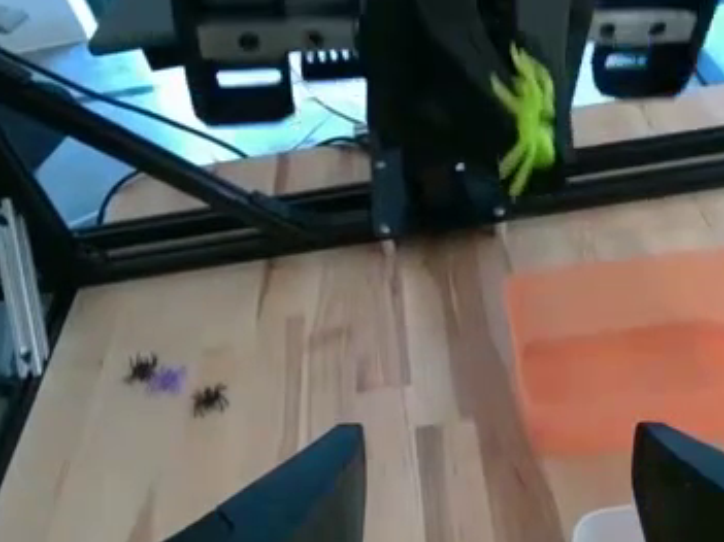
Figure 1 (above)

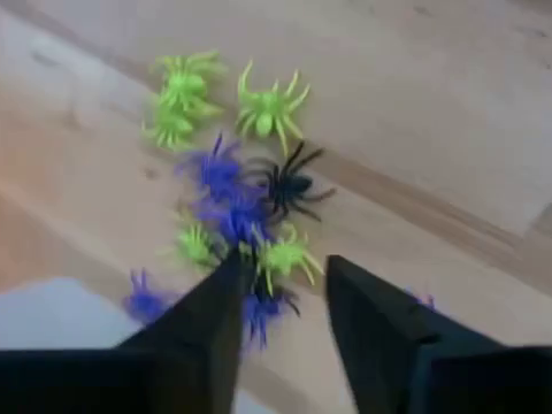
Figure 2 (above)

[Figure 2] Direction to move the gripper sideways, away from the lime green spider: right.
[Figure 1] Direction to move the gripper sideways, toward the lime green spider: right.
